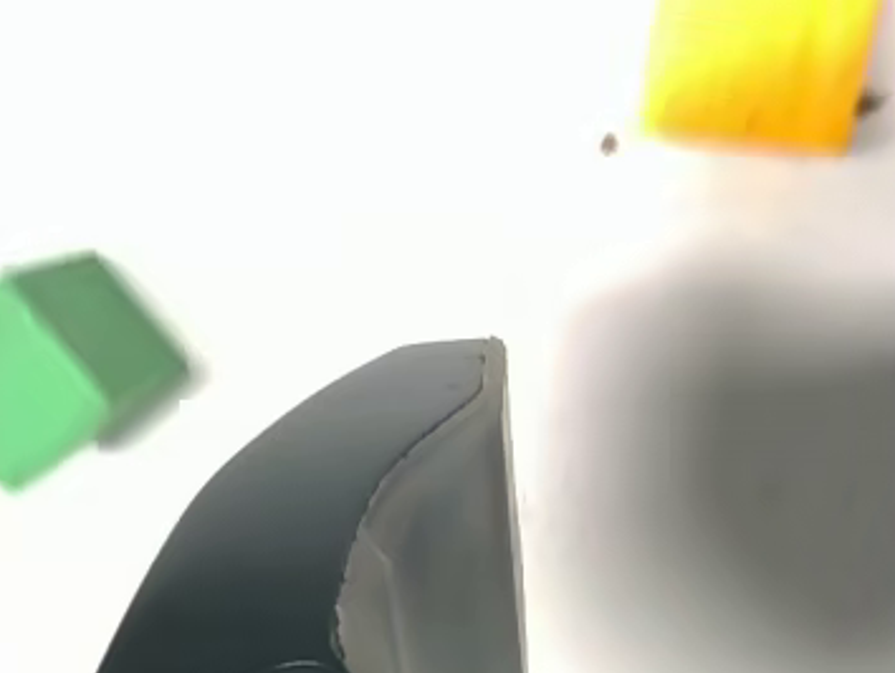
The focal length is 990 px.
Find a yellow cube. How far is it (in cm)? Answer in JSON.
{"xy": [769, 3], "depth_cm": 18.5}
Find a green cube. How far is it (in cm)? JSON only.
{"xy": [56, 358], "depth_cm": 22.7}
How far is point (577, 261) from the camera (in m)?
0.239
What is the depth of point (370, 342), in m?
0.253
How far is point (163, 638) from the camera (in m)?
0.081
